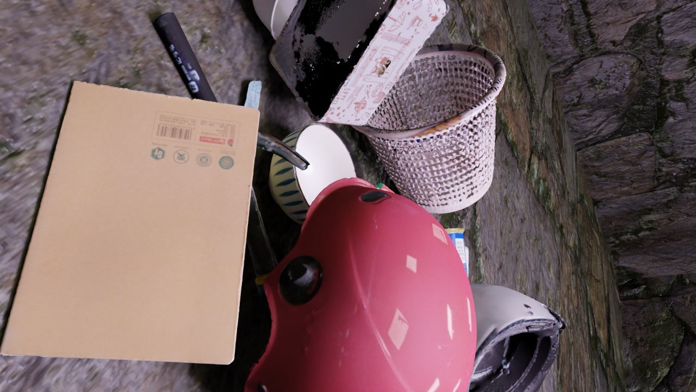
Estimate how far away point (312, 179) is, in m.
0.535
